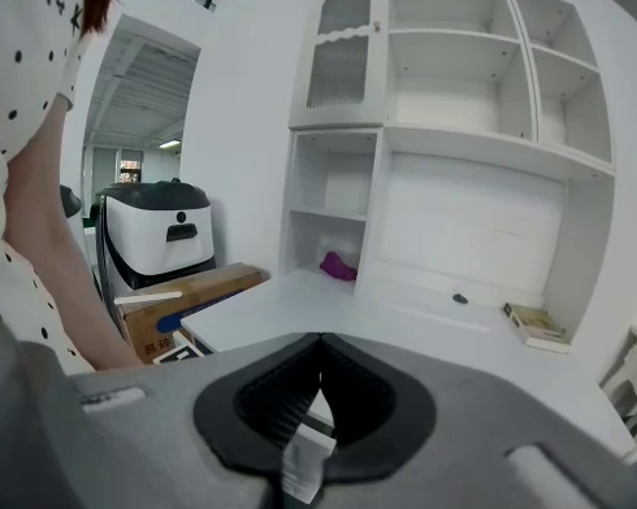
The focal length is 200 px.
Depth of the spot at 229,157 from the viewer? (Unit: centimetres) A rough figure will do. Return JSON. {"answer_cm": 102}
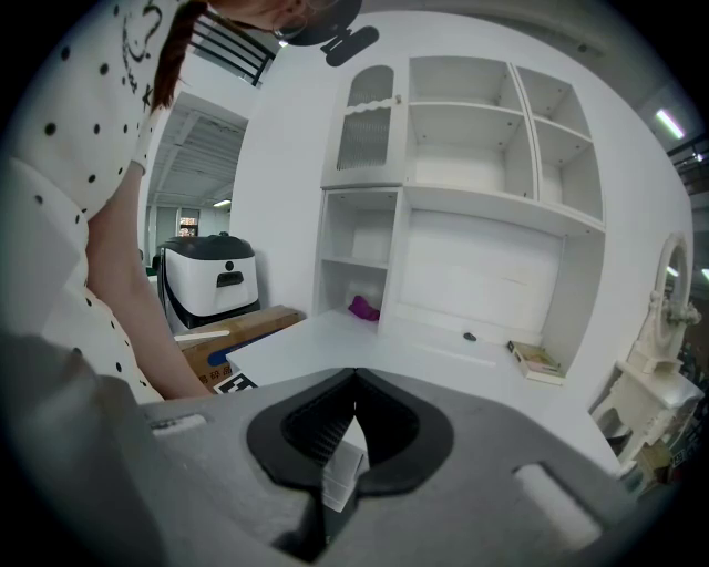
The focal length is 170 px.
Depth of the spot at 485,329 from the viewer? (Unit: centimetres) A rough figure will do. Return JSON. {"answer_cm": 58}
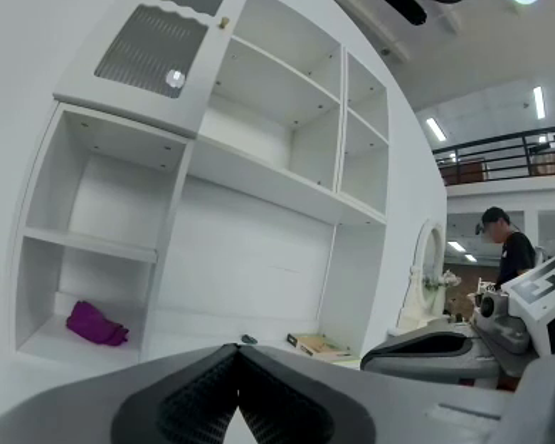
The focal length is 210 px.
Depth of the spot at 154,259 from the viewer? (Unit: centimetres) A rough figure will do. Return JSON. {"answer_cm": 35}
